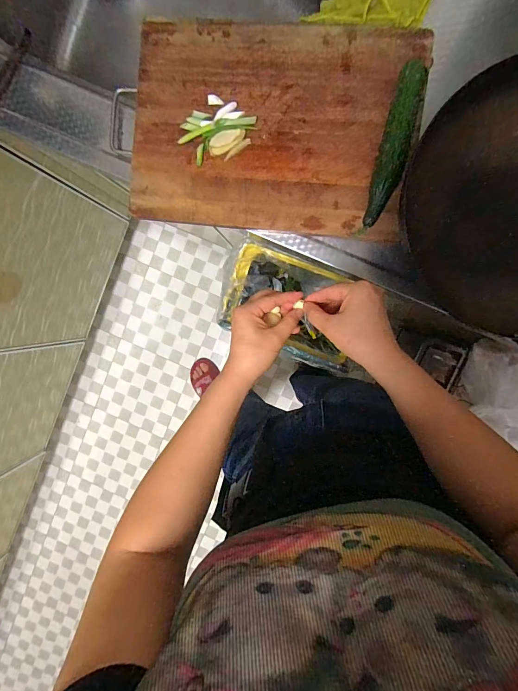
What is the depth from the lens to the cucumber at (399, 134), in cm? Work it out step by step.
Edge pixels: (420, 60), (373, 225)
Physical span parallel to the image plane: about 21.8 cm
Span in pixels = sqrt((420 - 373)^2 + (225 - 60)^2) = 172 px
Focal length: about 340 px
Depth = focal length * physical span / span in pixels = 340 * 21.8 / 172 = 43.1 cm
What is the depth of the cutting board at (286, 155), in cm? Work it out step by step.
Edge pixels: (138, 67), (430, 65)
Physical span parallel to the image plane: about 39.0 cm
Span in pixels = sqrt((430 - 138)^2 + (67 - 65)^2) = 292 px
Depth = focal length * physical span / span in pixels = 340 * 39.0 / 292 = 45.4 cm
